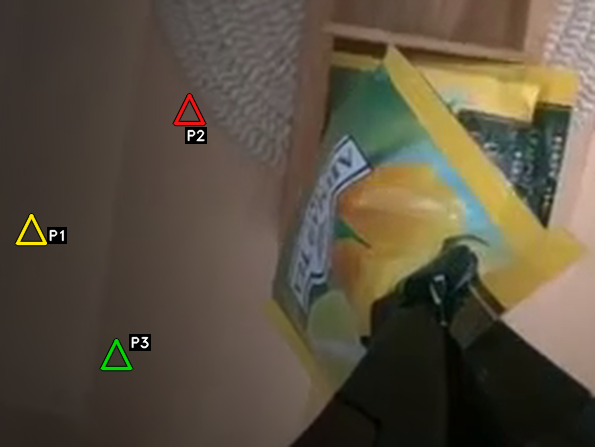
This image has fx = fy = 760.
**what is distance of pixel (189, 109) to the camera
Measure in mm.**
305 millimetres

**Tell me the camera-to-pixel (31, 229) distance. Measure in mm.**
312 millimetres

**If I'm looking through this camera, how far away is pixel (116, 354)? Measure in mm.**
326 millimetres

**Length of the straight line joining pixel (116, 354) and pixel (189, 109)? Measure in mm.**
108 millimetres

